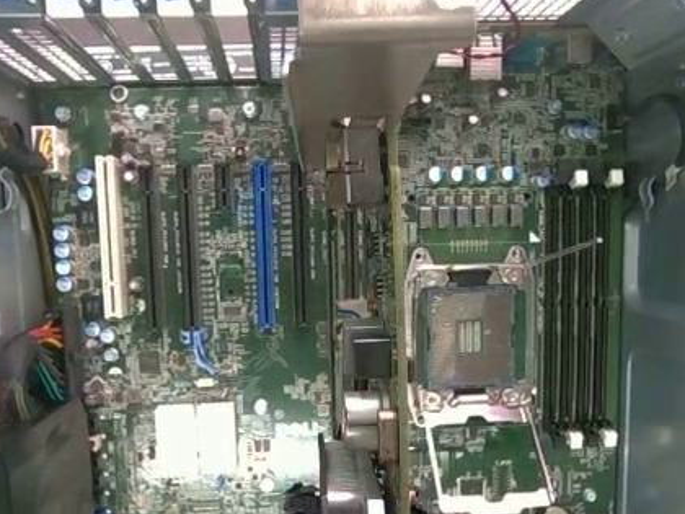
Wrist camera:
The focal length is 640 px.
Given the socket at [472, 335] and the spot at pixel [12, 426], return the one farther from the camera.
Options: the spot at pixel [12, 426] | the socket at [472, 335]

the socket at [472, 335]

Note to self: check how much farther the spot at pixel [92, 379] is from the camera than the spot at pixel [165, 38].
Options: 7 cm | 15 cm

7 cm

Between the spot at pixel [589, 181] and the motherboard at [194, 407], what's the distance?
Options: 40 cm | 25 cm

25 cm

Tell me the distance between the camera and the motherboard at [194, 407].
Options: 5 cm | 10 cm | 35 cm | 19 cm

35 cm

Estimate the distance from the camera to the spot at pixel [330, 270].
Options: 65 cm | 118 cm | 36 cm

36 cm

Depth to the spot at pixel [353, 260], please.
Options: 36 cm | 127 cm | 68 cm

36 cm

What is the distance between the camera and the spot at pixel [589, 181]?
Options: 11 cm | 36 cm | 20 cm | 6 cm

36 cm

